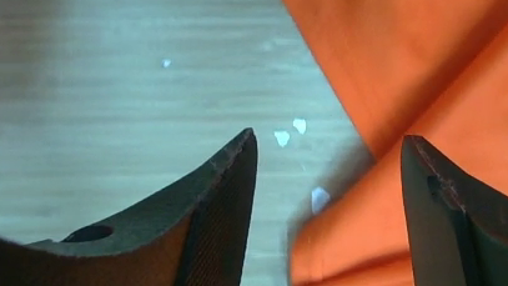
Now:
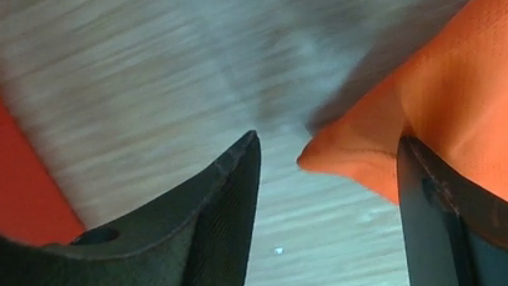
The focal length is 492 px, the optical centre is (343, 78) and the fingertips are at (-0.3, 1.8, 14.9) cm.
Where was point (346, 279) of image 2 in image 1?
[217, 118]
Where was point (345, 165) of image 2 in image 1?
out of view
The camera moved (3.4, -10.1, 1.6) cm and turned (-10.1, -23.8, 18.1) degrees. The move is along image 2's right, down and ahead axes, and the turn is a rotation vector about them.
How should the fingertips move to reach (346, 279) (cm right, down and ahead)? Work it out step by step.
In image 1: (217, 118)
Lens distortion: small
With the camera's turn undone = (217, 118) rotated by (10.1, 23.8, -18.1) degrees = (427, 36)
Disparity in y = 36 - 279 = -243 px
Pixels from centre = 36 - 78 = -42 px
Depth = (focal length * move down - pixels from centre * move ahead) / disparity = (492 * (-10.1) - (-42) * 1.6) / (-243) = (-4969.2 - (-67.2)) / (-243) = -4902 / (-243) = 20.2 cm
Right of the camera = (x - centre x) * depth / focal length = (346 - 343) * 20.2 / 492 = 0.1 cm
Down from the camera = (y - centre y) * depth / focal length = (279 - 78) * 20.2 / 492 = 8.3 cm
From the fingertips = (right, down, depth) - fingertips = (0.1, 8.3, 20.2) - (-0.3, 1.8, 14.9) = (0.4, 6.5, 5.3) cm
Would the fingertips close on that exact spot? no
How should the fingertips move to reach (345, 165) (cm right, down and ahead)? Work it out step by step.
In image 1: out of view, so can't triangulate
Depth by eye: about 15.2 cm
Right of the camera = (x - centre x) * depth / focal length = (345 - 343) * 15.2 / 492 = 0.1 cm
Down from the camera = (y - centre y) * depth / focal length = (165 - 78) * 15.2 / 492 = 2.7 cm
From the fingertips = (right, down, depth) - fingertips = (0.1, 2.7, 15.2) - (-0.3, 1.8, 14.9) = (0.4, 0.9, 0.3) cm
Would the fingertips close on that exact spot? yes
